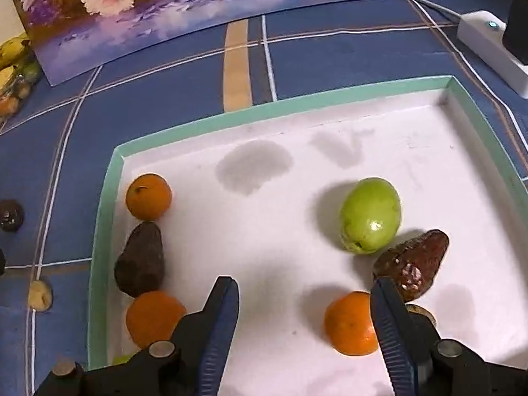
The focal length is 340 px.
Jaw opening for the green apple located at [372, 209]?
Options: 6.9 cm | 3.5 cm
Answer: 3.5 cm
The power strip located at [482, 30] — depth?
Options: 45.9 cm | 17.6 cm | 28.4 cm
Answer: 28.4 cm
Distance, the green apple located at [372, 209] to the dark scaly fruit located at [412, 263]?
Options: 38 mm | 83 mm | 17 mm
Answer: 38 mm
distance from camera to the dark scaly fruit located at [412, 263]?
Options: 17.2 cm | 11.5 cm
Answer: 17.2 cm
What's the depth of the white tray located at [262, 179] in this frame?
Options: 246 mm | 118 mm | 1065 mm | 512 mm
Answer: 246 mm
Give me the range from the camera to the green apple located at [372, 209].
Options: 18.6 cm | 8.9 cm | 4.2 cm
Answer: 18.6 cm
